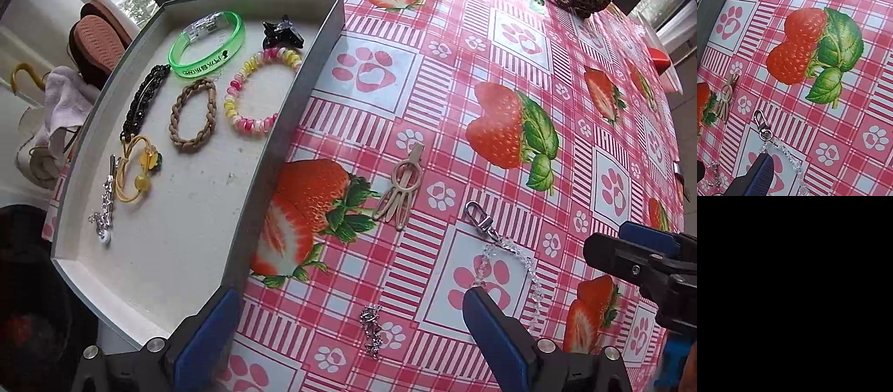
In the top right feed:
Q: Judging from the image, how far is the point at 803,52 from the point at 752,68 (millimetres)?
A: roughly 60 millimetres
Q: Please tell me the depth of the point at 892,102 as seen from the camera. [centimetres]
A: roughly 14.4 centimetres
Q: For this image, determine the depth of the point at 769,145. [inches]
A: roughly 7.6 inches
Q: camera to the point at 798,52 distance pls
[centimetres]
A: roughly 18.8 centimetres
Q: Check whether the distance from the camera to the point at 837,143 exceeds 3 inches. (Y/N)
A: Y
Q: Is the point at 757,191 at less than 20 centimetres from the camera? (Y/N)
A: Y
